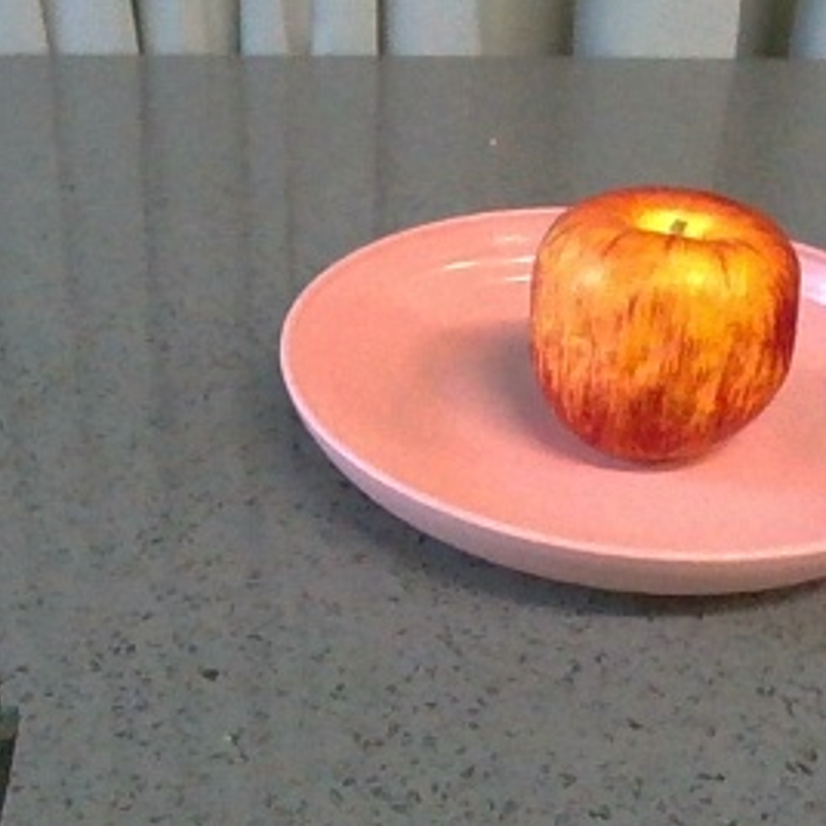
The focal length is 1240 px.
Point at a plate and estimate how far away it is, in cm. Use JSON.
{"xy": [405, 362], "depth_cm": 37.2}
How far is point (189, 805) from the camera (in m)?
0.236
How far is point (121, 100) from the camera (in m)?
0.640
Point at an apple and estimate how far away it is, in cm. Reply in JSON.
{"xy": [667, 291], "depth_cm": 29.2}
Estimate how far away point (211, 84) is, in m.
0.668
